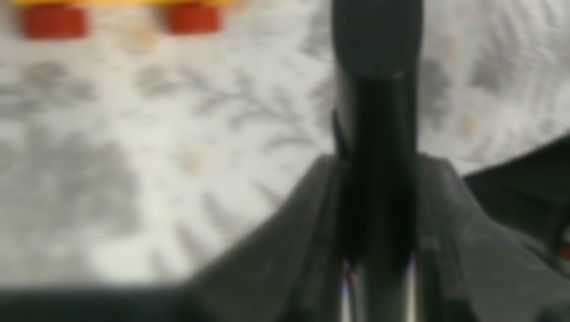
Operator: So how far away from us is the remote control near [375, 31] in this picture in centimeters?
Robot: 10.4 cm
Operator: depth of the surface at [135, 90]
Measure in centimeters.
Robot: 34.0 cm
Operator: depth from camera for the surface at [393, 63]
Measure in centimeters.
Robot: 10.1 cm
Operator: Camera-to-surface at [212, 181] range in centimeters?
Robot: 36.9 cm
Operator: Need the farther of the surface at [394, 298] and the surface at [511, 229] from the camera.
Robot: the surface at [511, 229]
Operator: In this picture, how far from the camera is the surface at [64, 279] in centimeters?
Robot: 33.2 cm
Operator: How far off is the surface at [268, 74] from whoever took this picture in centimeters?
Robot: 38.0 cm
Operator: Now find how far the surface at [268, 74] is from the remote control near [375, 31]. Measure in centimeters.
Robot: 27.8 cm
